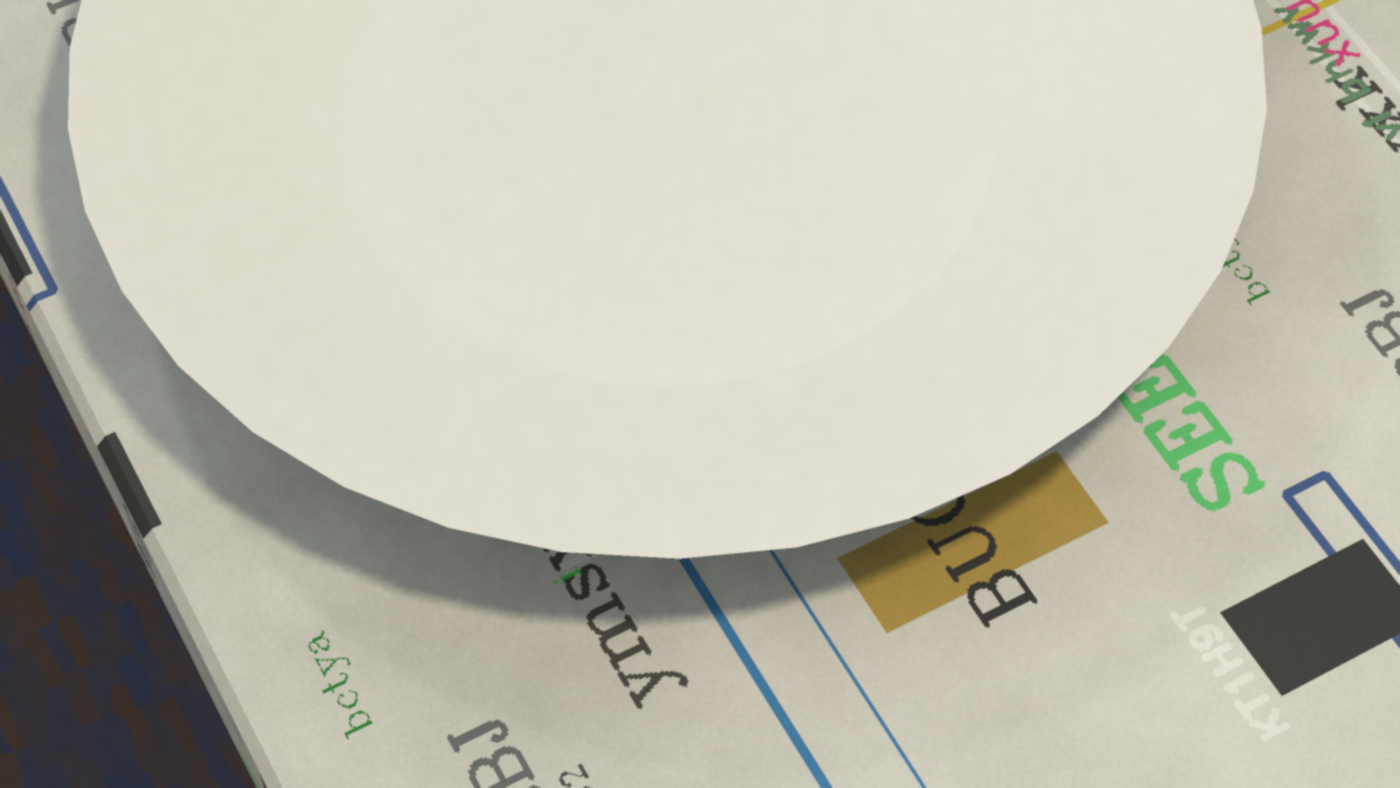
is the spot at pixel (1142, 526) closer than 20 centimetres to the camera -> nope
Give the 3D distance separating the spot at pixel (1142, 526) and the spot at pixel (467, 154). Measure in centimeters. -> ~14.2 centimetres
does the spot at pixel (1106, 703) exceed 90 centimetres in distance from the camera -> nope
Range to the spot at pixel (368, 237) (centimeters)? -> ~48.1 centimetres
